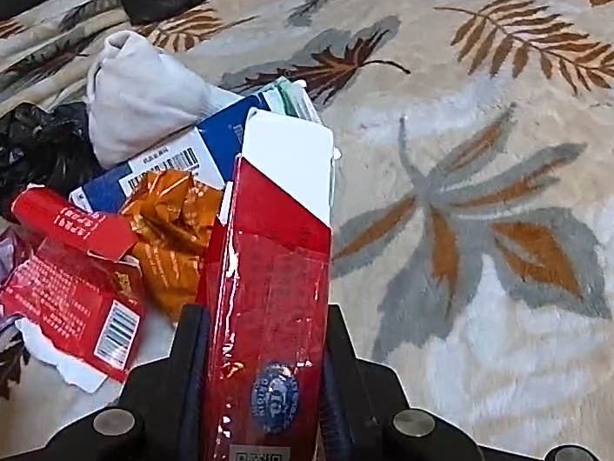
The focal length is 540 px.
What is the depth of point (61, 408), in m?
0.226
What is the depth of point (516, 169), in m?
0.256
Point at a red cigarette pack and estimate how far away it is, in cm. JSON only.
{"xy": [264, 321], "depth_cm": 9.9}
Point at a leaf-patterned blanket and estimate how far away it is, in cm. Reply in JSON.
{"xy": [612, 234], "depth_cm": 20.7}
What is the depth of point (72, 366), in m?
0.243
